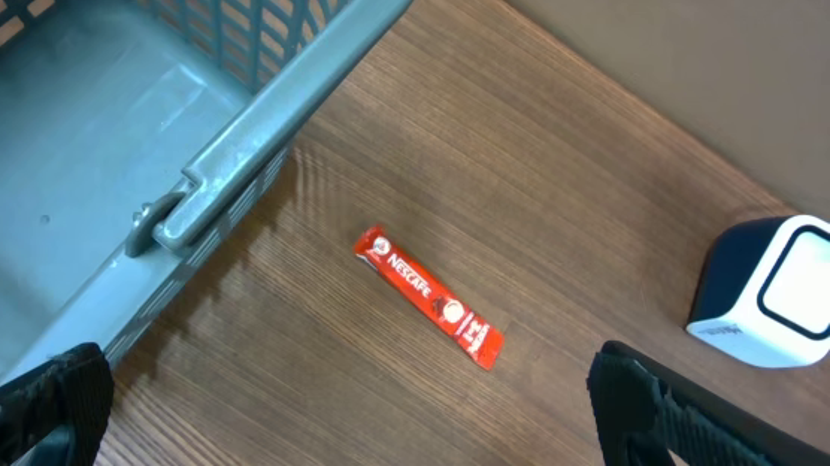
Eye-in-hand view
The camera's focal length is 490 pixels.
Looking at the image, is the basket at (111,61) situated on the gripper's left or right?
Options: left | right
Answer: left
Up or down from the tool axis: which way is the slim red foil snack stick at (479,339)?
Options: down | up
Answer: down
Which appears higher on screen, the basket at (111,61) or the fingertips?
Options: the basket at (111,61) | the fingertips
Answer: the basket at (111,61)
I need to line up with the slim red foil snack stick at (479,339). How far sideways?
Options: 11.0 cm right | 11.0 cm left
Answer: 11.0 cm right
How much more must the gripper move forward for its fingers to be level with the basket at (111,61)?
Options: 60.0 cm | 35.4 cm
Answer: 35.4 cm
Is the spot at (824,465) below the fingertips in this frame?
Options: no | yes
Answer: yes
